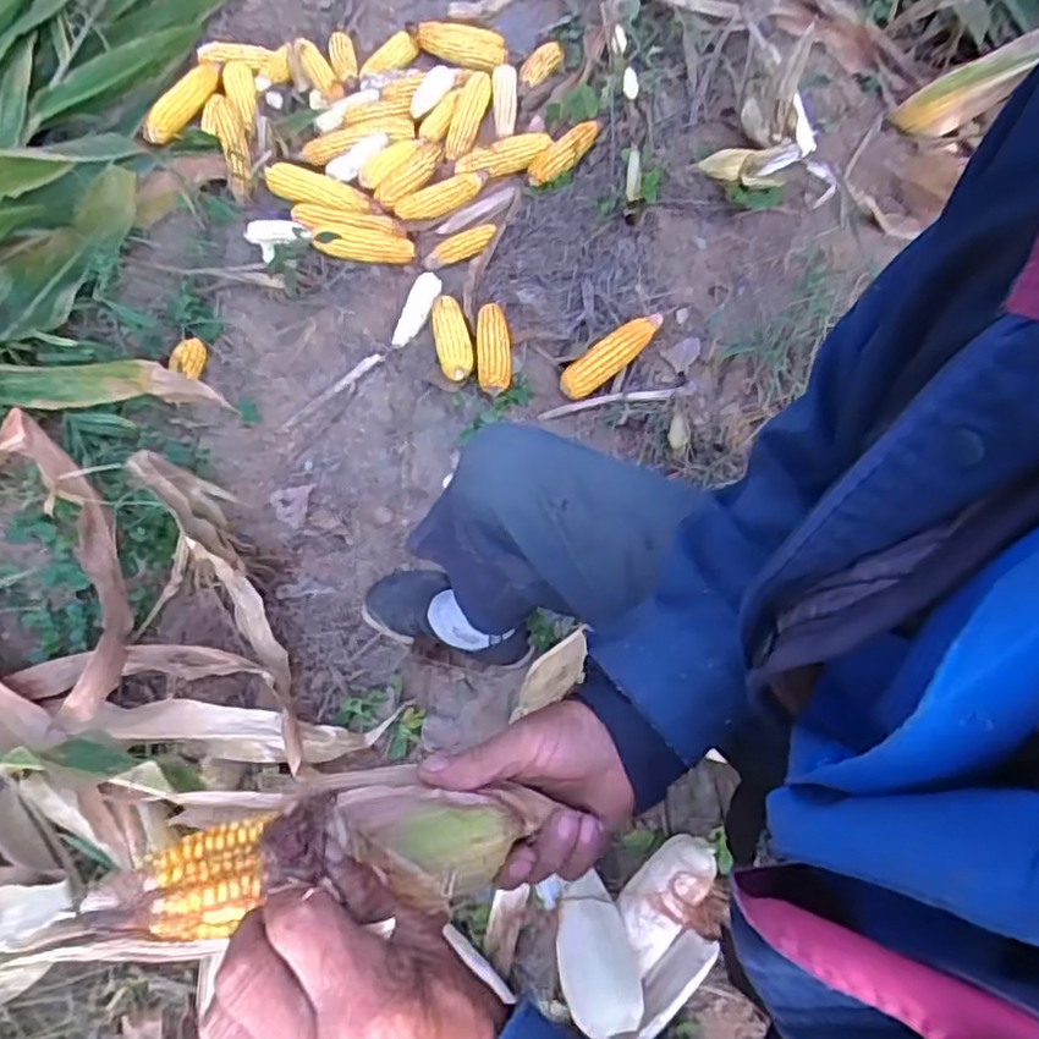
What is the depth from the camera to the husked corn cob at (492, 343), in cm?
124.5
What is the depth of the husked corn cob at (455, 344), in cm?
128.7
